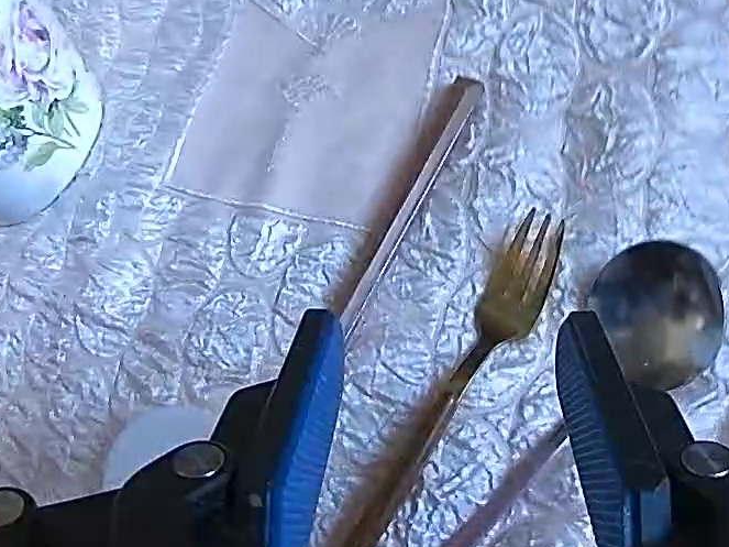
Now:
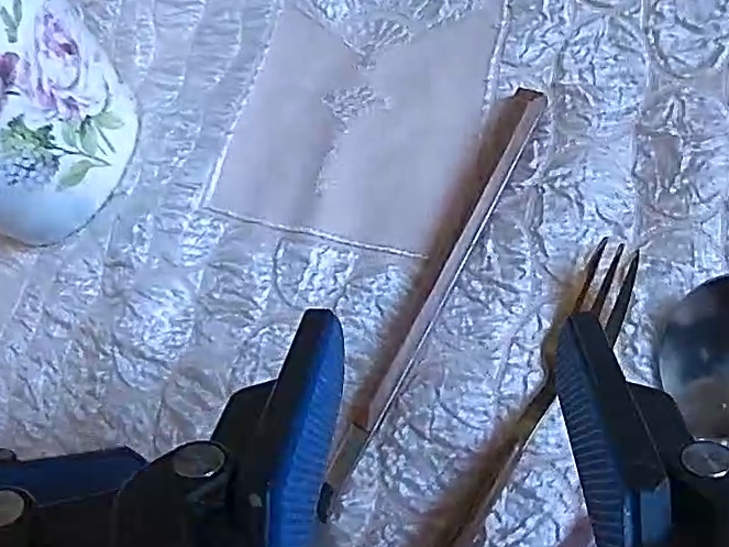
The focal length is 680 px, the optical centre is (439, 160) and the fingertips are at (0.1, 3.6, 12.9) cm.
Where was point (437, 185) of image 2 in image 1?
[380, 164]
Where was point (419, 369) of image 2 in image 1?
[361, 331]
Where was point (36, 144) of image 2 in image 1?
[8, 124]
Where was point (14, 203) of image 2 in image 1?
out of view
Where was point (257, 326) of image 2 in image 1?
[212, 294]
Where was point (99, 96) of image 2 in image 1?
[67, 81]
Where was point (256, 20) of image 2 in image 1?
[216, 13]
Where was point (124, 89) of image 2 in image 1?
[90, 77]
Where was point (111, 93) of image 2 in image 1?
[78, 79]
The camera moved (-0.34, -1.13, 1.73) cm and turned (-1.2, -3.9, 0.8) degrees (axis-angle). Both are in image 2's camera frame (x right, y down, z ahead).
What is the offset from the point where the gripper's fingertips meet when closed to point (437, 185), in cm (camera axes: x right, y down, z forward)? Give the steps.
In image 1: (380, 164)
Lens distortion: small
Without the rotation = (380, 164) rotated by (1.2, 3.9, -0.8) degrees = (426, 150)
Parallax in y = 150 - 185 = -35 px
Pixels from centre = 150 - 160 = -10 px
Depth = (focal length × move down - pixels from centre × move ahead) / parallax = (680 × (-1.13) - (-10) × 1.73) / (-35) = (-768.4 - (-17.3)) / (-35) = -751.1 / (-35) = 21.5 cm
Right of the camera = (x - centre x) × depth / focal length = (437 - 439) × 21.5 / 680 = -0.1 cm
Down from the camera = (y - centre y) × depth / focal length = (185 - 160) × 21.5 / 680 = 0.8 cm
From the fingertips = (right, down, depth) - fingertips = (-0.1, 0.8, 21.5) - (0.1, 3.6, 12.9) = (-0.2, -2.8, 8.6) cm
Would closing now pinch that exact spot? no
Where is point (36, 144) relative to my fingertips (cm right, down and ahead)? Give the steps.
In image 1: (8, 124)
Lens distortion: too large to triangulate
Depth ≈ 22.5 cm
Right of the camera ≈ -15.2 cm
Down from the camera ≈ -0.6 cm
From the fingertips = (right, down, depth) - fingertips = (-15.2, -0.6, 22.5) - (0.1, 3.6, 12.9) = (-15.3, -4.2, 9.6) cm
Would closing now pinch that exact spot? no
